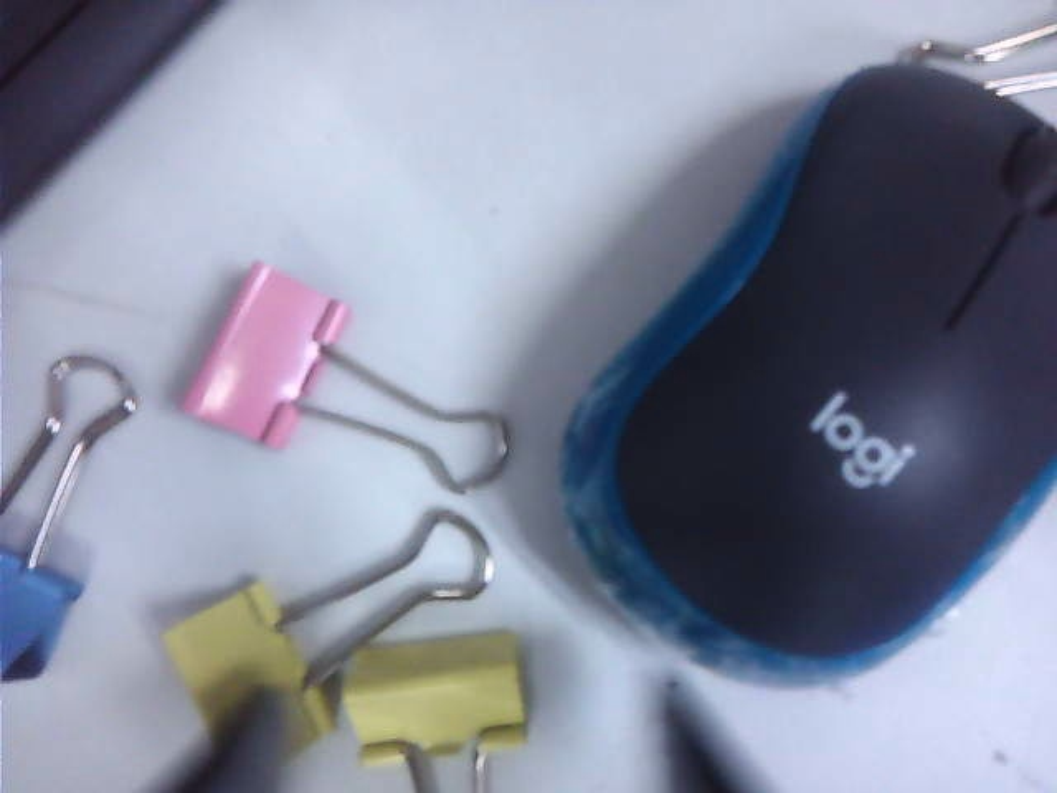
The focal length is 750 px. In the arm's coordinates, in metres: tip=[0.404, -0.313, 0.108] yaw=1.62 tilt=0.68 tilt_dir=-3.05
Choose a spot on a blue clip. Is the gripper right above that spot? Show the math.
Blue clip: at (32, 605)
Spot straight below the gripper: (482, 674)
Error right in the image ≈ -0.069 m
Error up in the image ≈ 0.008 m
Image right, in the arm's axes = (cos(yaw), sin(yaw)) = (cos(1.62), sin(1.62)) = (-0.049, 0.999)
Image up, in the arm's axes = (-sin(yaw), cos(yaw)) = (-0.999, -0.049)
Move = error right * image right + error up * image up = -0.069 * (-0.049, 0.999) + 0.008 * (-0.999, -0.049) = (-0.005, -0.069) m
New position = tip + move = (0.404, -0.313) + (-0.005, -0.069) = (0.399, -0.382) m
Distance to move = sqrt((-0.005)^2 + (-0.069)^2) = 0.069 m
Lined up (within 0.02 m)? 0.069 >= 0.02, so no
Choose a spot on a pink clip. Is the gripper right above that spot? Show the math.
Pink clip: at (266, 354)
Spot straight below the gripper: (482, 674)
Error right in the image ≈ -0.035 m
Error up in the image ≈ 0.047 m
Image right, in the arm's axes = (cos(yaw), sin(yaw)) = (cos(1.62), sin(1.62)) = (-0.049, 0.999)
Image up, in the arm's axes = (-sin(yaw), cos(yaw)) = (-0.999, -0.049)
Move = error right * image right + error up * image up = -0.035 * (-0.049, 0.999) + 0.047 * (-0.999, -0.049) = (-0.045, -0.037) m
New position = tip + move = (0.404, -0.313) + (-0.045, -0.037) = (0.359, -0.350) m
Distance to move = sqrt((-0.045)^2 + (-0.037)^2) = 0.058 m
Lined up (within 0.02 m)? 0.058 >= 0.02, so no
